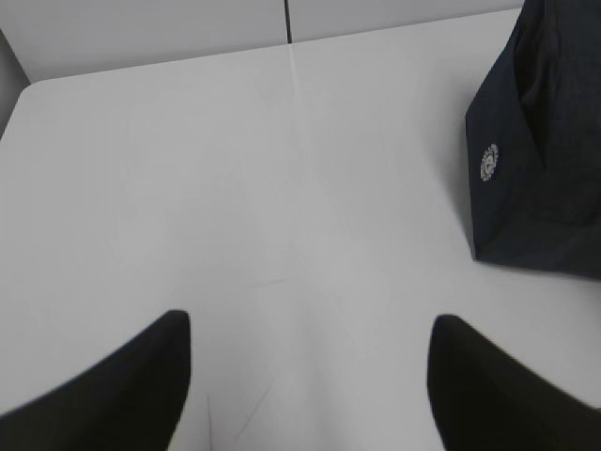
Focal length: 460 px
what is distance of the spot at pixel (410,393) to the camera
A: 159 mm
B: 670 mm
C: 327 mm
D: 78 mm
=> C
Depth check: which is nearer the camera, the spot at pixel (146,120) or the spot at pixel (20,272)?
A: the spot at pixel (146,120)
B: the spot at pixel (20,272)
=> B
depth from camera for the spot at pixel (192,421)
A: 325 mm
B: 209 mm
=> A
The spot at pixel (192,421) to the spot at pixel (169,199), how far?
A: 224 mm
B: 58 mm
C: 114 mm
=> A
